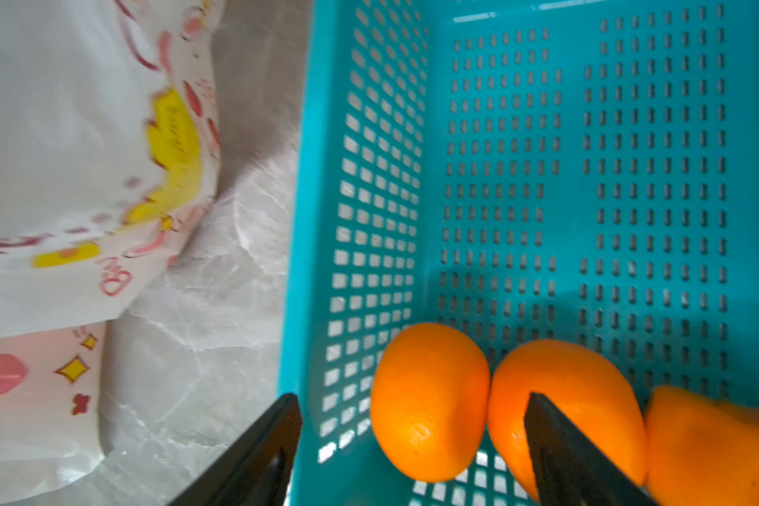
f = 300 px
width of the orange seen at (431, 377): 5.6 centimeters
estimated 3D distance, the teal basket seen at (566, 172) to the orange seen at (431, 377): 15.1 centimeters
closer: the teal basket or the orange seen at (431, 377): The orange
